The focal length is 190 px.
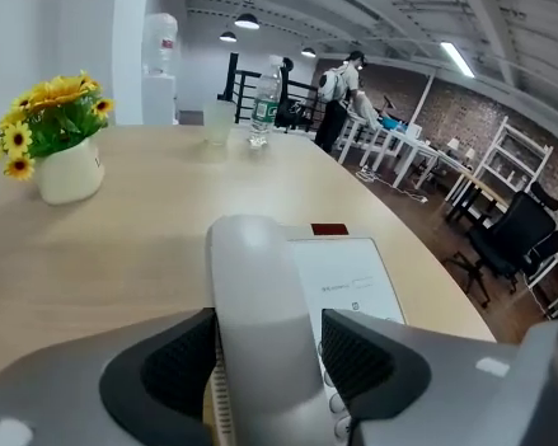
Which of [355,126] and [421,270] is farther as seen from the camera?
[355,126]

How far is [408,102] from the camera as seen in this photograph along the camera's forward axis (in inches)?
149.80

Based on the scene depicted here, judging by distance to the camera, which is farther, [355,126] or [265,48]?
[265,48]

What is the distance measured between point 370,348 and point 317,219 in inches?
10.13

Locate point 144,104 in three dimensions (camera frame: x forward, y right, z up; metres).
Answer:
(1.090, -0.987, 0.883)

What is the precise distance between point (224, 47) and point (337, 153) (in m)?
4.02

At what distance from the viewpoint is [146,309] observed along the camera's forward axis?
0.14m

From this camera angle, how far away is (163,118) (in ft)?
4.16

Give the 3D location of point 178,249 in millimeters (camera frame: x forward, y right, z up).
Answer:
(195, -111, -30)

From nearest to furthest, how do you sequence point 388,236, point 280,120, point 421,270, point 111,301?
point 111,301 → point 421,270 → point 388,236 → point 280,120

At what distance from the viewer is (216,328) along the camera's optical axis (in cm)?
8.5

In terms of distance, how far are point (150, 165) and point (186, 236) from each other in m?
0.20

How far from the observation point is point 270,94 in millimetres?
422

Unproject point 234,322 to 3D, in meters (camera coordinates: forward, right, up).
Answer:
(0.083, -0.020, -0.047)

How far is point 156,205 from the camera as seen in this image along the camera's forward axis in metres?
0.24

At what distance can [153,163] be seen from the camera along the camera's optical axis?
314 mm

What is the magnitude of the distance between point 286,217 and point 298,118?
8.881 ft

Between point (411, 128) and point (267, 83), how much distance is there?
3.36 m

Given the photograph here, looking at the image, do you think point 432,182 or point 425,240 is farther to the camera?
point 432,182

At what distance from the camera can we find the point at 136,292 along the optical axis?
146mm

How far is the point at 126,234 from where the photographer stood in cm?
18.8

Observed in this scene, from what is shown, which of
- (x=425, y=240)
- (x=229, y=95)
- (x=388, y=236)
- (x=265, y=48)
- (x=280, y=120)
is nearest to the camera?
(x=388, y=236)

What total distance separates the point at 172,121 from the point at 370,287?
177.0 cm
